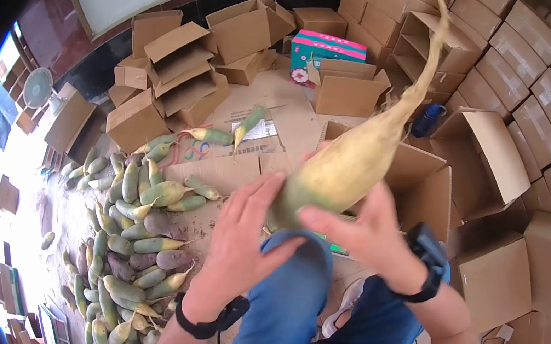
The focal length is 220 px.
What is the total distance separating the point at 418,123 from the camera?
0.86 m

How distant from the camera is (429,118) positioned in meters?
0.82

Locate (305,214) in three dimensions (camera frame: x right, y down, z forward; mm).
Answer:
(24, 34, 173)

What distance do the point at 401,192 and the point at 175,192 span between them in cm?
79.6

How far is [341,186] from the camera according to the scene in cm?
14.8

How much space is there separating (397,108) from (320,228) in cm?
10.9

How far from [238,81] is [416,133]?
917mm

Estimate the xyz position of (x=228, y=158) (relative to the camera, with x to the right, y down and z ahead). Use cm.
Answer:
(-18.2, -5.2, 83.8)

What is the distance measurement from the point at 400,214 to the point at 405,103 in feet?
2.29

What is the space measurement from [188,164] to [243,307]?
0.67 m

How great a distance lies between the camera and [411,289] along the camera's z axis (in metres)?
0.17

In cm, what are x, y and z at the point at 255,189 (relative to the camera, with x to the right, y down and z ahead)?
(-2.0, 1.7, 21.3)

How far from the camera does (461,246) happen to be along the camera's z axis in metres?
0.70

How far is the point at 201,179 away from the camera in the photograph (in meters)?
0.81

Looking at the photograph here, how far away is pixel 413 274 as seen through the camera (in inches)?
6.78

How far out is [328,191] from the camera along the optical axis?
6.12 inches

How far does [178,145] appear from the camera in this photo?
0.93m
